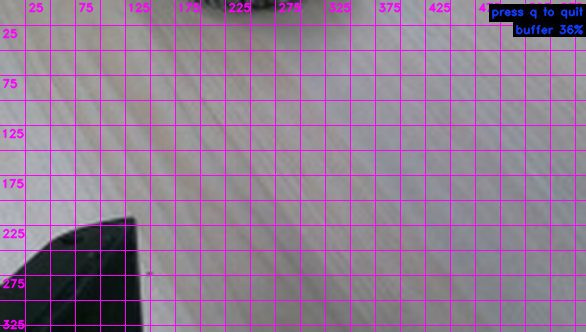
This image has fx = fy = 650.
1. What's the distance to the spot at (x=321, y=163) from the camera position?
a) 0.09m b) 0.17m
b)
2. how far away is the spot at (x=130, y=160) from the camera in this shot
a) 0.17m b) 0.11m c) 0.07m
a)
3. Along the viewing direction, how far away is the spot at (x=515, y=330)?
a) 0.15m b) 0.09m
a)
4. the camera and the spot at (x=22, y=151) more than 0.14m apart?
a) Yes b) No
a)
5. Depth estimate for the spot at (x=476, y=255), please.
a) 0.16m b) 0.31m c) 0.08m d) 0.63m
a)
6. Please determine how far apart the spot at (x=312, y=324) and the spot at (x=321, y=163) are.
0.04m
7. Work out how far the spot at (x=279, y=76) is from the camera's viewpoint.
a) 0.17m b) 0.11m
a)
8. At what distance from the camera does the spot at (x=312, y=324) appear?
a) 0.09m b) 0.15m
b)
